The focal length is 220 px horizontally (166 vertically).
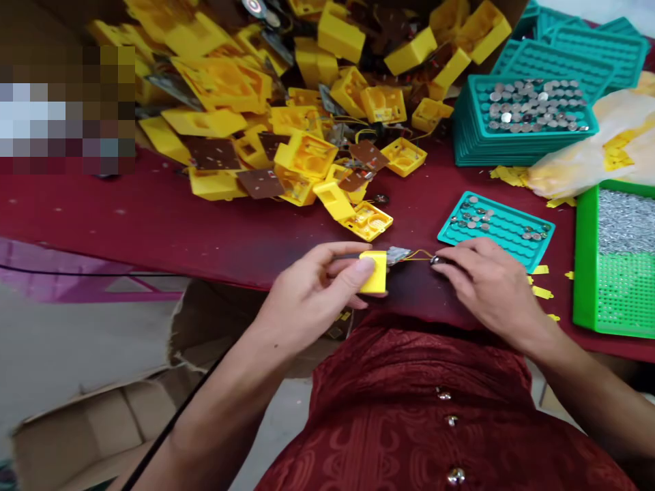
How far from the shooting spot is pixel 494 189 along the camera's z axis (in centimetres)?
23.4

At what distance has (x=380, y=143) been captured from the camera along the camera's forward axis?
0.267 metres

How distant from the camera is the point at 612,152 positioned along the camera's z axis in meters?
0.193

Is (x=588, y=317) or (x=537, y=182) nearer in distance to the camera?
(x=588, y=317)

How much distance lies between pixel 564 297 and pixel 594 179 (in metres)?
0.187

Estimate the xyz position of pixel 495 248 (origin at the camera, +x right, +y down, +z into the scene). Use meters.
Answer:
(0.144, 0.003, 0.159)

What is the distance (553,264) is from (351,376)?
310 mm

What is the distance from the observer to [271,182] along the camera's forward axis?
26.5cm

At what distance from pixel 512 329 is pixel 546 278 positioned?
13.8 centimetres

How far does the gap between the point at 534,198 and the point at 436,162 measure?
0.484ft

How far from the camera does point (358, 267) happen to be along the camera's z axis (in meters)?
0.171

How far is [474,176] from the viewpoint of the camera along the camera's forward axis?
0.244 metres

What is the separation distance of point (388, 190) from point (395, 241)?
0.088 m

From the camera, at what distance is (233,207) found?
31.4cm

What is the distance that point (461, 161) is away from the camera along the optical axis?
0.237 meters

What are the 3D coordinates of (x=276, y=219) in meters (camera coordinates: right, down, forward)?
(-0.053, -0.040, 0.296)

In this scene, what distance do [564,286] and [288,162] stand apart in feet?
1.154

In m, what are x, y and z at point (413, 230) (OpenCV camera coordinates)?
(0.100, -0.024, 0.249)

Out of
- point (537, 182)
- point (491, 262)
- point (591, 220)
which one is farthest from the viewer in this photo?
point (537, 182)

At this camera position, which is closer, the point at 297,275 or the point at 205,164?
the point at 297,275

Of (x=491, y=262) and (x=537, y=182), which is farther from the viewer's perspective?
(x=537, y=182)

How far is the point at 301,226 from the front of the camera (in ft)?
0.937

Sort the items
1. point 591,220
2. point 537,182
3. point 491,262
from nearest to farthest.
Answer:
point 491,262, point 591,220, point 537,182
